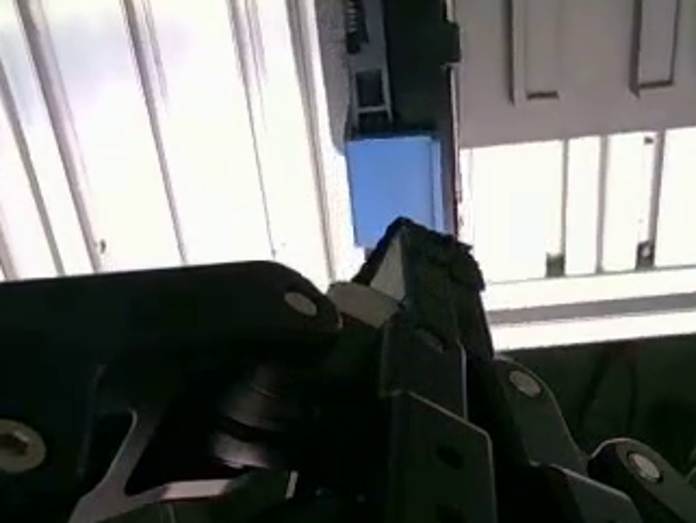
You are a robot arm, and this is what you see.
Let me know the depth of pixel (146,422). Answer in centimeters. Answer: 10.0 cm
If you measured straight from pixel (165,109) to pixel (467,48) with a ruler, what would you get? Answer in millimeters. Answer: 121 mm
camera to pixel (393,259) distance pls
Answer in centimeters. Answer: 15.7 cm
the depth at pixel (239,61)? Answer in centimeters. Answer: 34.2 cm
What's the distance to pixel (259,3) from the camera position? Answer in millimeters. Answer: 332 mm
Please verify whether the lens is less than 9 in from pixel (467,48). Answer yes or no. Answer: no
